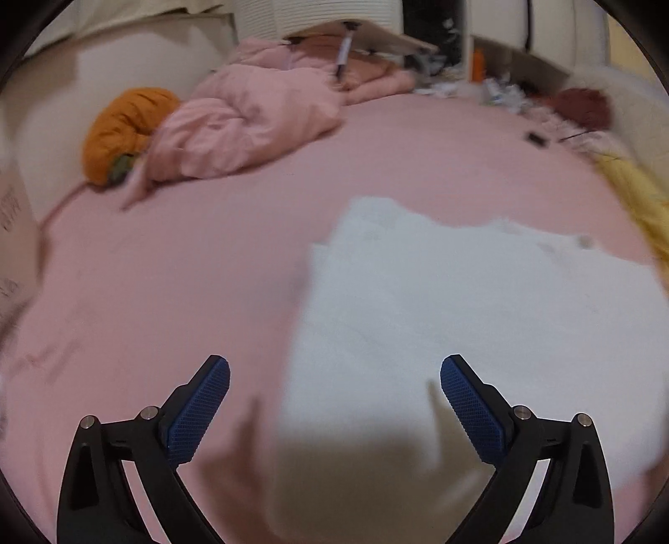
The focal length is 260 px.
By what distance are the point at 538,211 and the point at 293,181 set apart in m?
0.293

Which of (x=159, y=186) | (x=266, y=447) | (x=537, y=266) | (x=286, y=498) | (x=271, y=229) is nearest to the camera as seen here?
(x=286, y=498)

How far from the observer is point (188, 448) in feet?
0.210

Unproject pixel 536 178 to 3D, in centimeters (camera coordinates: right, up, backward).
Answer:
(28.1, 14.8, -25.3)

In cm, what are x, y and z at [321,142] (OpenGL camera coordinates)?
(-2.0, 22.5, -36.3)

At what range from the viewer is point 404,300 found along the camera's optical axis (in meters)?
0.164

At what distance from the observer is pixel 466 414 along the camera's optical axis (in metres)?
0.082

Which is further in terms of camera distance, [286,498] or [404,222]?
[404,222]

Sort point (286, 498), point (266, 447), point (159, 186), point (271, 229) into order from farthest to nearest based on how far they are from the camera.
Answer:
point (159, 186) > point (271, 229) > point (266, 447) > point (286, 498)

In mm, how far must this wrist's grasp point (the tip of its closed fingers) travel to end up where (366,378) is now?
29

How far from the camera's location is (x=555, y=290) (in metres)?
0.145

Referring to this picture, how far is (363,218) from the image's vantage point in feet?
0.715

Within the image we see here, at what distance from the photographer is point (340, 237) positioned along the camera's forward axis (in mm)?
208

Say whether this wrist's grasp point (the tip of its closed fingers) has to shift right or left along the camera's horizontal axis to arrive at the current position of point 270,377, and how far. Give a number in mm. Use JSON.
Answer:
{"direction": "left", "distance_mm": 41}

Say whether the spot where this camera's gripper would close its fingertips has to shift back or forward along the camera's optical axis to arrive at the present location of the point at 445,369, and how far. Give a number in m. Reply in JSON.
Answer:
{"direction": "back", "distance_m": 0.022}

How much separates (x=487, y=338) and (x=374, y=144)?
311mm

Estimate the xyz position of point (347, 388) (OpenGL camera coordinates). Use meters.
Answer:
(0.008, -0.059, -0.139)

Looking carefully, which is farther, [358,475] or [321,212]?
[321,212]

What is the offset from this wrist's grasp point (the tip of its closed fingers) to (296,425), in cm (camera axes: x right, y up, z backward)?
(-2.2, -4.7, -0.1)

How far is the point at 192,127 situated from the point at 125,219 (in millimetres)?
202

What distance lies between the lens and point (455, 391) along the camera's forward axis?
9.5 cm

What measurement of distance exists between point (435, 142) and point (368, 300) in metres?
0.306

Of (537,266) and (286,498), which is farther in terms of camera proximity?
(537,266)

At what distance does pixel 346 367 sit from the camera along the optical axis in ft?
0.479

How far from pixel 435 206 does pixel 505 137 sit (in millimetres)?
308

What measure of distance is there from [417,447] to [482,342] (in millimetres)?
74

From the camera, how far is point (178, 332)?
186 mm
